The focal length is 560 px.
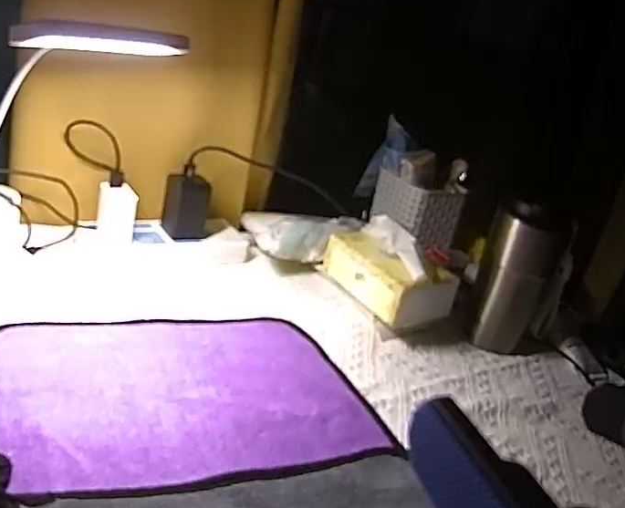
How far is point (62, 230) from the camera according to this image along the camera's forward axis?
58.4 centimetres

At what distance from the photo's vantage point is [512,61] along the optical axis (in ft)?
2.838

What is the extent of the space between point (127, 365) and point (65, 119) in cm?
28.3

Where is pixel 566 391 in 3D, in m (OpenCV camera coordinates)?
(0.288, 0.148, 0.563)

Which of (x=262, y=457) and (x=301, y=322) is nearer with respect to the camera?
(x=262, y=457)

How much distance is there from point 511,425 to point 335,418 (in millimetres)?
182

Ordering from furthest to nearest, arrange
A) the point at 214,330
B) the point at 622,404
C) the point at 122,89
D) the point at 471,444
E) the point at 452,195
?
1. the point at 452,195
2. the point at 122,89
3. the point at 214,330
4. the point at 622,404
5. the point at 471,444

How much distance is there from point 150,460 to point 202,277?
0.929 ft

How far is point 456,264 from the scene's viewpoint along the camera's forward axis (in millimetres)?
743

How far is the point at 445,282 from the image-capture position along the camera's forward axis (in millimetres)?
578

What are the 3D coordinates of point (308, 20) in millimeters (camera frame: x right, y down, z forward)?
(6, -292, 664)

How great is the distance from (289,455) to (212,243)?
30.9cm

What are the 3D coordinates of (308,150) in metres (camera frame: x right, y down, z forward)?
(-0.003, -0.139, 0.747)

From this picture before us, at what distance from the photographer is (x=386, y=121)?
78.6 cm

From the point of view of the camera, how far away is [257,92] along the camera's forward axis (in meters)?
0.604

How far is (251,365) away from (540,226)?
12.67 inches

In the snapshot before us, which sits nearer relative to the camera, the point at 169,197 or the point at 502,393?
the point at 502,393

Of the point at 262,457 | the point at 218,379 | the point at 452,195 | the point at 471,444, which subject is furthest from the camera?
the point at 452,195

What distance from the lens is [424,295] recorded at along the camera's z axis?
0.563 metres

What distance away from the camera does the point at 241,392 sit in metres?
0.434

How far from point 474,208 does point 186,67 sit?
1.559 feet

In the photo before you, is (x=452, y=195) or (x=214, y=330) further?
(x=452, y=195)

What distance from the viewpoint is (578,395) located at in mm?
563
